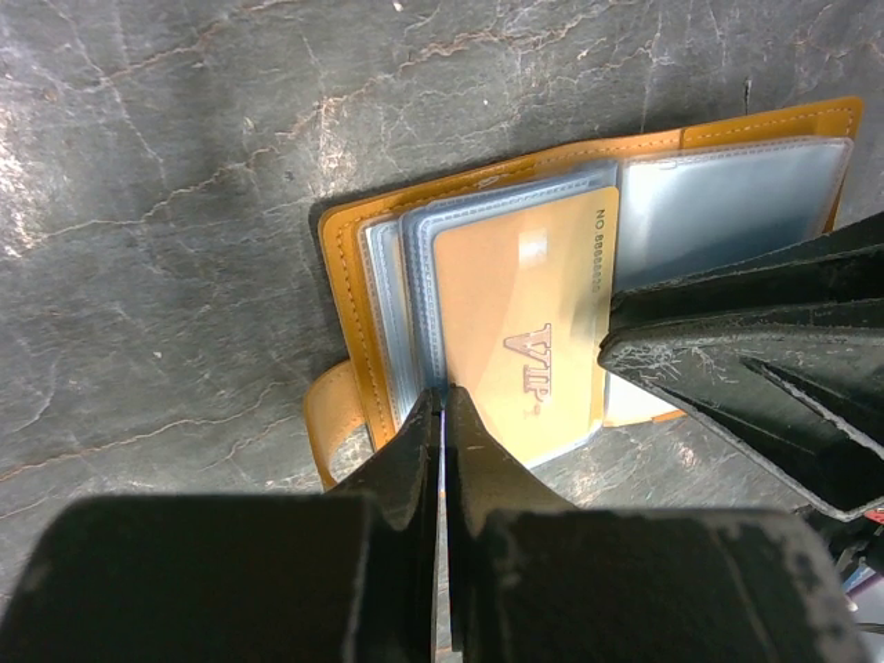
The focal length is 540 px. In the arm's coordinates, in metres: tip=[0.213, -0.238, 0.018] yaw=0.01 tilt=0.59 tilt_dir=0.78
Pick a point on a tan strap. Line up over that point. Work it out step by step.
Tan strap: pixel (333, 416)
Spot straight below the gripper: (423, 382)
Gap right in the image ~ -0.028 m
Gap up in the image ~ -0.001 m
Image right, in the arm's axes = (cos(yaw), sin(yaw)) = (cos(0.01), sin(0.01)) = (1.000, 0.010)
Image up, in the arm's axes = (-sin(yaw), cos(yaw)) = (-0.010, 1.000)
Move = gap right * image right + gap up * image up = -0.028 * (1.000, 0.010) + (-0.001) * (-0.010, 1.000) = (-0.028, -0.001) m
Goal = tip + move = (0.213, -0.238) + (-0.028, -0.001) = (0.185, -0.239) m
Distance to move = sqrt((-0.028)**2 + (-0.001)**2) = 0.028 m
Lined up to begin with (within 0.02 m)? 0.028 >= 0.02, so no
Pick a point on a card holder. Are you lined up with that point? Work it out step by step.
Card holder: pixel (347, 264)
Spot straight below the gripper: (423, 382)
Gap right in the image ~ -0.022 m
Gap up in the image ~ 0.041 m
Image right, in the arm's axes = (cos(yaw), sin(yaw)) = (cos(0.01), sin(0.01)) = (1.000, 0.010)
Image up, in the arm's axes = (-sin(yaw), cos(yaw)) = (-0.010, 1.000)
Move = gap right * image right + gap up * image up = -0.022 * (1.000, 0.010) + 0.041 * (-0.010, 1.000) = (-0.022, 0.041) m
Goal = tip + move = (0.213, -0.238) + (-0.022, 0.041) = (0.191, -0.197) m
Distance to move = sqrt((-0.022)**2 + 0.041**2) = 0.047 m
Lined up (within 0.02 m)? 0.047 >= 0.02, so no
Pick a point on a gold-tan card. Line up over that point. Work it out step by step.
Gold-tan card: pixel (518, 333)
Spot straight below the gripper: (423, 382)
Gap right in the image ~ 0.023 m
Gap up in the image ~ 0.017 m
Image right, in the arm's axes = (cos(yaw), sin(yaw)) = (cos(0.01), sin(0.01)) = (1.000, 0.010)
Image up, in the arm's axes = (-sin(yaw), cos(yaw)) = (-0.010, 1.000)
Move = gap right * image right + gap up * image up = 0.023 * (1.000, 0.010) + 0.017 * (-0.010, 1.000) = (0.023, 0.017) m
Goal = tip + move = (0.213, -0.238) + (0.023, 0.017) = (0.236, -0.221) m
Distance to move = sqrt(0.023**2 + 0.017**2) = 0.029 m
Lined up to begin with (within 0.02 m)? 0.029 >= 0.02, so no
